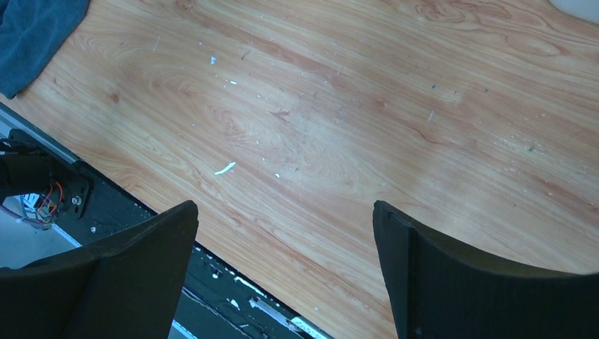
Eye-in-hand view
[INFO] pixel (297, 225) camera distance: 357 millimetres
[INFO] depth of pixel (152, 307): 102 millimetres
[INFO] estimated depth of pixel (324, 273): 350 millimetres
[INFO] depth of pixel (511, 25): 271 millimetres
